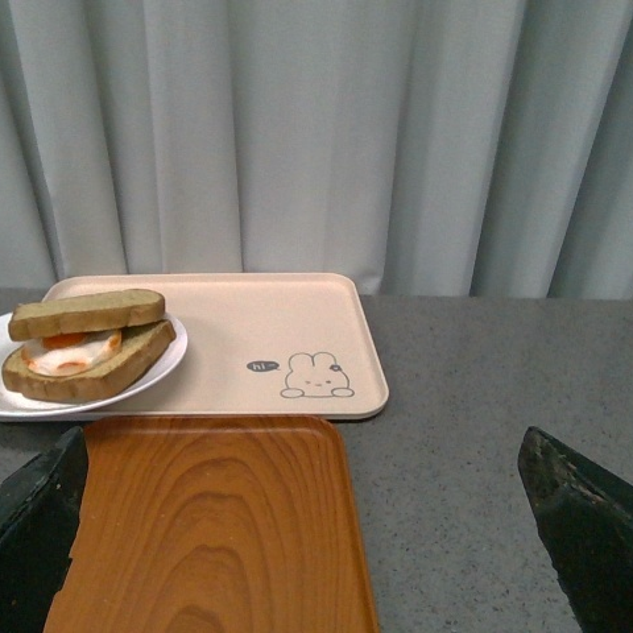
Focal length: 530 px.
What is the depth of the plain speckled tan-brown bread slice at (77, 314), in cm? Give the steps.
Actual span ≈ 13.6 cm
Endpoints: (8, 324), (164, 303)
Span in the image = √((164 − 8)² + (324 − 303)²) = 157 px
Depth = focal length × actual span / span in the image = 530 × 13.6 / 157 = 45.9 cm
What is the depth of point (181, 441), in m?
0.44
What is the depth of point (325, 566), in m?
0.34
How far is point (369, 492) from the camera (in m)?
0.39
